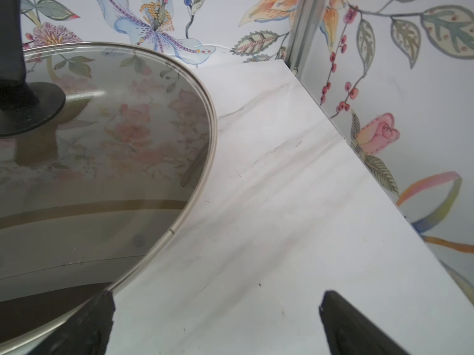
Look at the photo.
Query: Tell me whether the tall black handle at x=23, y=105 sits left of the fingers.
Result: yes
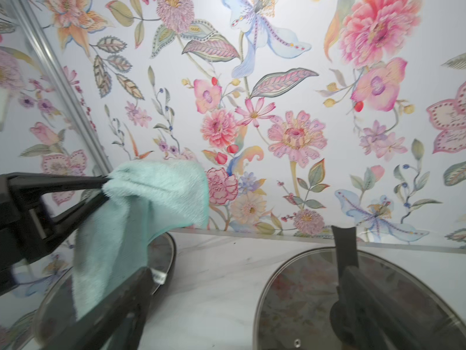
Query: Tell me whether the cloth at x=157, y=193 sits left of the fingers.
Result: yes
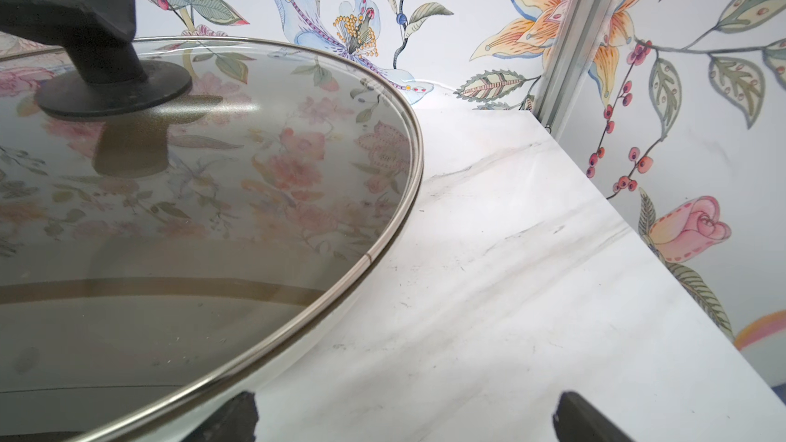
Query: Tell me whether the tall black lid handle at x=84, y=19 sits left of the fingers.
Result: yes
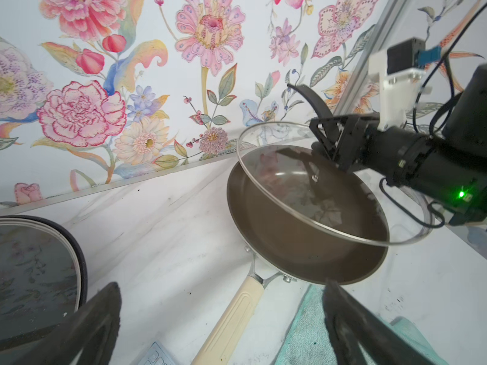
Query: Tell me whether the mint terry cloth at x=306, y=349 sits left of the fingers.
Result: no
